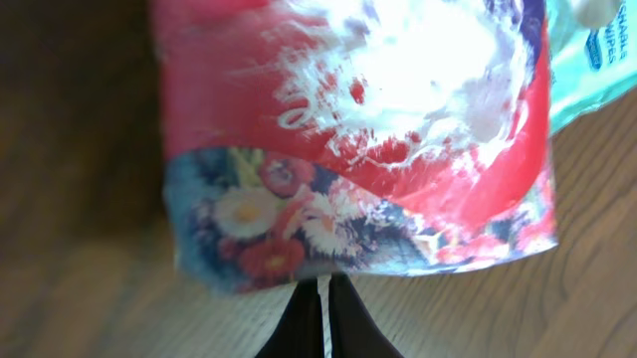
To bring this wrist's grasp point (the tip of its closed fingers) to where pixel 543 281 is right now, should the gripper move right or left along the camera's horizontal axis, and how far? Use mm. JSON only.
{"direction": "right", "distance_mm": 138}

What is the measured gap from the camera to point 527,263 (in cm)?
18.8

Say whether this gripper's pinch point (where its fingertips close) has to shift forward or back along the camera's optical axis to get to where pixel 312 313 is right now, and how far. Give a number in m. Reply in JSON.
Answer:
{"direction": "back", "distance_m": 0.026}

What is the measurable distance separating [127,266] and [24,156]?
0.173 ft

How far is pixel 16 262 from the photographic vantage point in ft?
0.37

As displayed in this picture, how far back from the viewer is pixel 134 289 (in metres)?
0.12

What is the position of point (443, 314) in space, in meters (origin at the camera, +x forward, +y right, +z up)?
(0.170, 0.068, -0.073)

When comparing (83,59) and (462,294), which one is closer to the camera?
(83,59)

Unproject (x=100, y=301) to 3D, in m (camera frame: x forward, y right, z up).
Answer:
(0.122, -0.082, -0.047)

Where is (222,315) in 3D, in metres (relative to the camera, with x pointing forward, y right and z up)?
(0.135, -0.039, -0.058)

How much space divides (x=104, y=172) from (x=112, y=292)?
0.152 feet

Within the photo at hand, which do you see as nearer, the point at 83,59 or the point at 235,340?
the point at 83,59

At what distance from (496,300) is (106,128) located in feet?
0.69

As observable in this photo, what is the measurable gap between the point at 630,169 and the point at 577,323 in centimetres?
10.9

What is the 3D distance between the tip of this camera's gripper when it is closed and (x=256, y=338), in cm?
6.3

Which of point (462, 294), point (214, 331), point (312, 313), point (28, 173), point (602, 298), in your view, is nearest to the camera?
point (312, 313)

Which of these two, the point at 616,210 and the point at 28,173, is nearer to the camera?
the point at 28,173

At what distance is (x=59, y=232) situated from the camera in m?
0.12

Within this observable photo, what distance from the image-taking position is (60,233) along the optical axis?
0.384 feet

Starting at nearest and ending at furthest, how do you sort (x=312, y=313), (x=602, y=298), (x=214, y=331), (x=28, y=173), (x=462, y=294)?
(x=312, y=313) < (x=28, y=173) < (x=214, y=331) < (x=462, y=294) < (x=602, y=298)

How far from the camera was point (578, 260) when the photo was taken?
20.2cm

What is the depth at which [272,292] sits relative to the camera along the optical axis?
0.464ft

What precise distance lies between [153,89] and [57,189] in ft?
0.17

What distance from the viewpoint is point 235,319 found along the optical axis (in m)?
0.14

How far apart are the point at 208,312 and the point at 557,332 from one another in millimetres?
207

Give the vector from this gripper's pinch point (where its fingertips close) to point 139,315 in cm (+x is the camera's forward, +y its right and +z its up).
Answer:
(3.1, -6.9, -2.0)

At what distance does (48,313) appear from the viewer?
11.7cm
